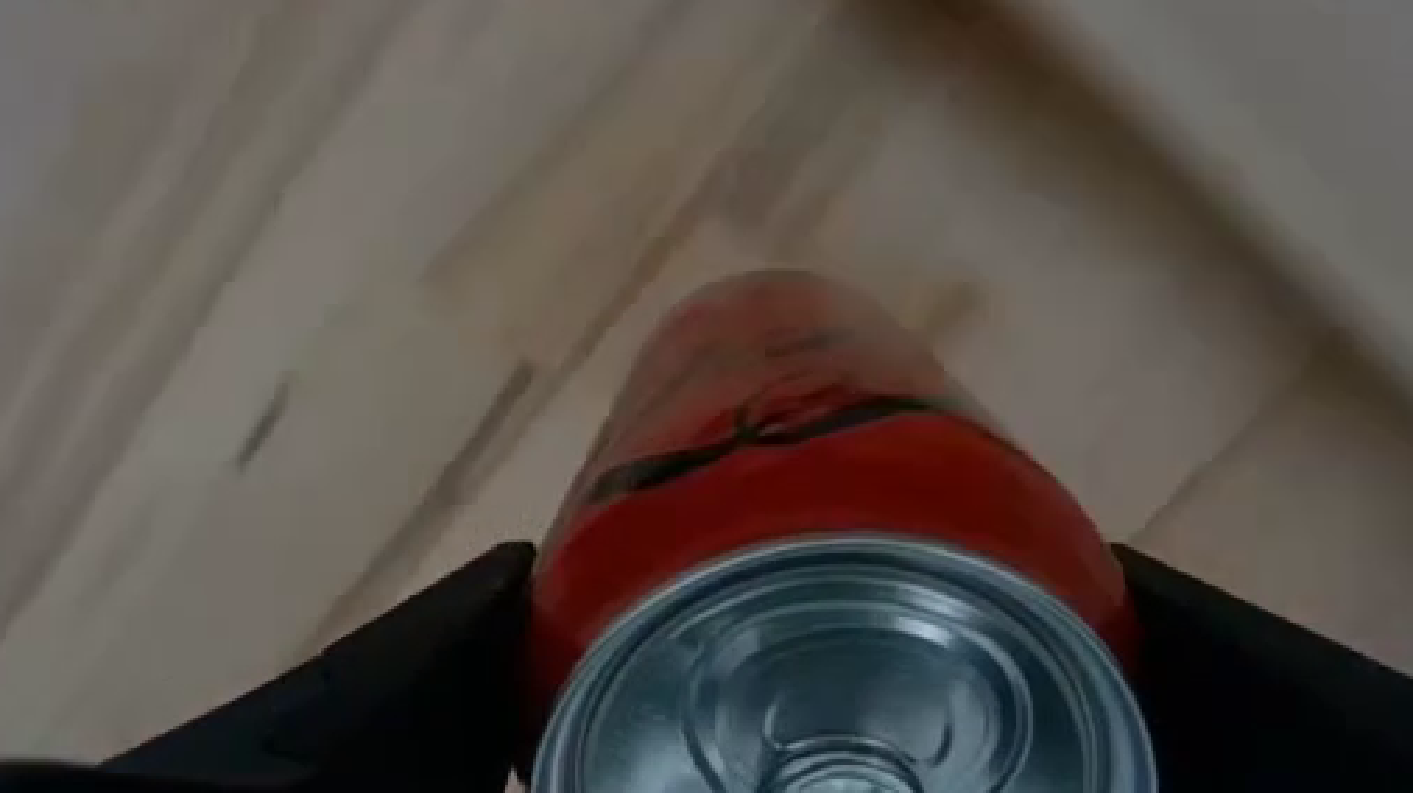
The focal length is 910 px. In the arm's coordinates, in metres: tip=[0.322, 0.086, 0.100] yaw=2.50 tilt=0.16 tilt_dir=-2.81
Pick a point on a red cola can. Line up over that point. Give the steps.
Red cola can: pixel (841, 752)
Going straight down, the gripper lands at: (810, 593)
Gap right in the picture ≈ -0.004 m
Gap up in the picture ≈ 0.000 m
Picture right, in the arm's axes = (cos(yaw), sin(yaw)) = (cos(2.50), sin(2.50)) = (-0.801, 0.598)
Picture up, in the arm's axes = (-sin(yaw), cos(yaw)) = (-0.598, -0.801)
Move = gap right × picture right + gap up × picture up = -0.004 × (-0.801, 0.598) + 0.000 × (-0.598, -0.801) = (0.003, -0.002) m
Goal = tip + move = (0.322, 0.086) + (0.003, -0.002) = (0.325, 0.084) m
Length of the move = √(0.003² + (-0.002)²) = 0.004 m
Already lined up (within 0.02 m)? 0.004 < 0.02, so yes
